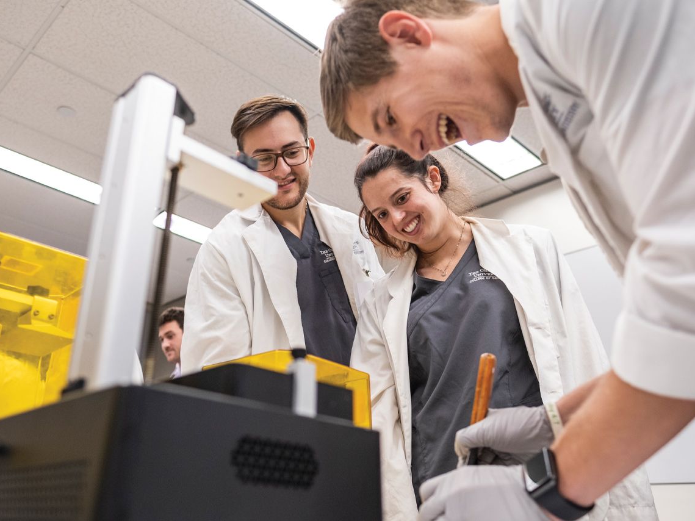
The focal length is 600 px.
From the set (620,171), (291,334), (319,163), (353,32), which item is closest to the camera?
(620,171)

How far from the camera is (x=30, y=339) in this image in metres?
1.22

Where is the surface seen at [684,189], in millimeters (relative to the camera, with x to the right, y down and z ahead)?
(290, -61, 524)

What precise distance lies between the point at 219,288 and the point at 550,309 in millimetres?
849

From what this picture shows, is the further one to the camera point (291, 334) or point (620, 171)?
point (291, 334)

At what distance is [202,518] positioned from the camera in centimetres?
48

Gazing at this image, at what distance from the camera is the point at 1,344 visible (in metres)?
1.18

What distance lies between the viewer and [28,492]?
1.69 ft

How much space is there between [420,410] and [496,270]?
0.38 m

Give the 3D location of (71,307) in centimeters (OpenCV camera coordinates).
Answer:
(-59, 10, 126)

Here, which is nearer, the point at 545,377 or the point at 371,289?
the point at 545,377

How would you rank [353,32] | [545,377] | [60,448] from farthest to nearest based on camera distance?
[545,377] → [353,32] → [60,448]

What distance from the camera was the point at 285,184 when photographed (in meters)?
1.75

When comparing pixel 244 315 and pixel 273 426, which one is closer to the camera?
pixel 273 426

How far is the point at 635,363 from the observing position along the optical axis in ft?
1.82

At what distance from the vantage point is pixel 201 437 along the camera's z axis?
1.60 feet

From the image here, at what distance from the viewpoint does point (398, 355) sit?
1464 mm

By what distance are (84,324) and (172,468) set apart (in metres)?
0.17

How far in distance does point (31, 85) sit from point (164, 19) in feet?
2.66

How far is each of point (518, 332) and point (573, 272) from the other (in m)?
2.15

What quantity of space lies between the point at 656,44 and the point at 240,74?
2430mm

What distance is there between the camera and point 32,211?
3.89 m

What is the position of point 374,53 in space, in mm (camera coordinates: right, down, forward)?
(38, -296, 862)
